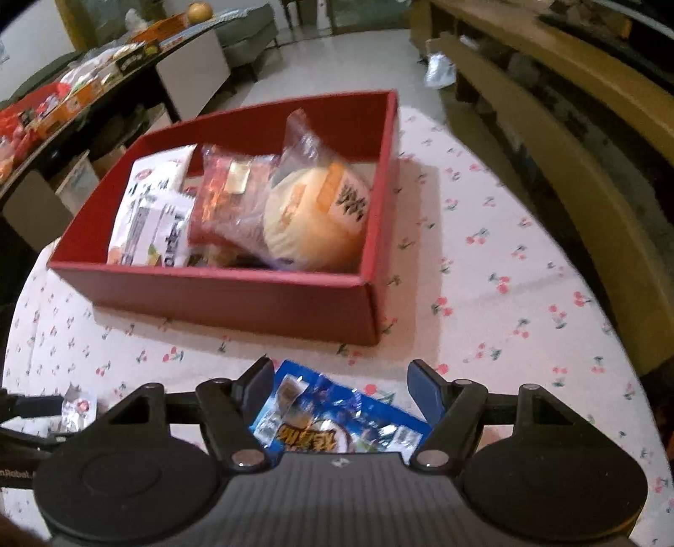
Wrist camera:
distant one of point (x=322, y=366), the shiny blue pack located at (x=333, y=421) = Point (x=322, y=366)
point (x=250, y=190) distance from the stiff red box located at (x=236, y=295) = 6.8 centimetres
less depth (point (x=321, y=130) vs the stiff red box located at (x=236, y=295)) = The stiff red box located at (x=236, y=295)
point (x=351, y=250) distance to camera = 15.6 centimetres
